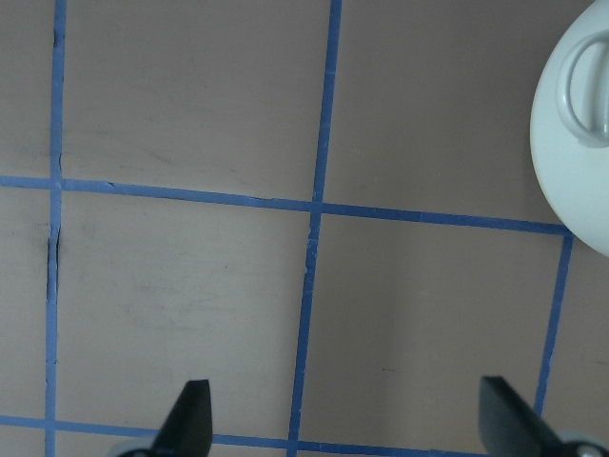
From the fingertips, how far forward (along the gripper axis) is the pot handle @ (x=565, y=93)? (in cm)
about 13.1 centimetres
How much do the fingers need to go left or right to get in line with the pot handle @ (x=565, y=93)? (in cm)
15.2 centimetres right
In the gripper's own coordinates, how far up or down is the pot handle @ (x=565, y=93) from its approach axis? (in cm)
13.1 centimetres up
